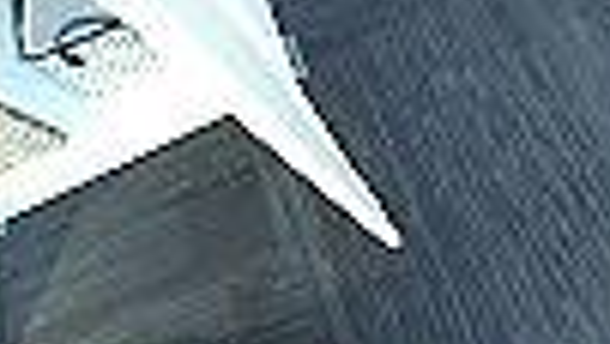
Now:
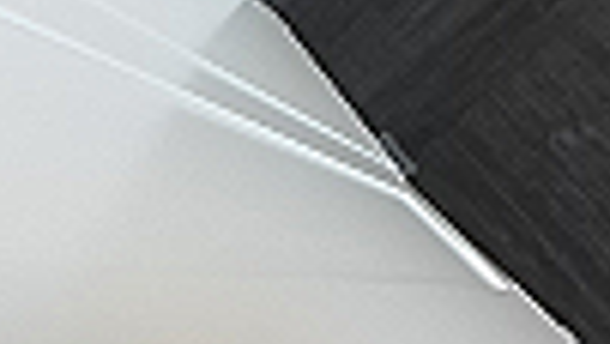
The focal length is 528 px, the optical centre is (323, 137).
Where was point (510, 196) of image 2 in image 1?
[381, 116]
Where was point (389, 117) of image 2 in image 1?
[299, 21]
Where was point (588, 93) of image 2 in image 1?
[479, 43]
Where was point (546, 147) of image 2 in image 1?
[427, 81]
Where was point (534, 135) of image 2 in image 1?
[421, 68]
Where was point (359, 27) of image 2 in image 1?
out of view
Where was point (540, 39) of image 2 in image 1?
out of view
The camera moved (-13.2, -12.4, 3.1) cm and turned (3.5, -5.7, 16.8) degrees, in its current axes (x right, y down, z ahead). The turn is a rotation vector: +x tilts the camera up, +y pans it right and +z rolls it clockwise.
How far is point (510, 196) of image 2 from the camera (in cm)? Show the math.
Same point in image 1: (381, 116)
Lens distortion: small
Without the rotation = (381, 116) rotated by (-3.5, 5.7, -16.8) degrees = (430, 124)
Shift in x = 430 − 510 = -80 px
Pixels from centre = 430 − 323 = 107 px
Depth = (focal length × move right − pixels from centre × move ahead) ÷ shift = (528 × (-13.2) − 107 × 3.1) ÷ (-80) = (-6969.6 − 331.7) ÷ (-80) = -7301.3 ÷ (-80) = 91.3 cm
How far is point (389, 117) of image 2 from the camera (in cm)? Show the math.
Same point in image 1: (299, 21)
Lens distortion: small
Without the rotation = (299, 21) rotated by (-3.5, 5.7, -16.8) degrees = (323, 58)
Shift in x = 323 − 389 = -66 px
Pixels from centre = 323 − 323 = 0 px
Depth = (focal length × move right − pixels from centre × move ahead) ÷ shift = (528 × (-13.2) − 0 × 3.1) ÷ (-66) = (-6969.6 − 0) ÷ (-66) = -6969.6 ÷ (-66) = 105.6 cm
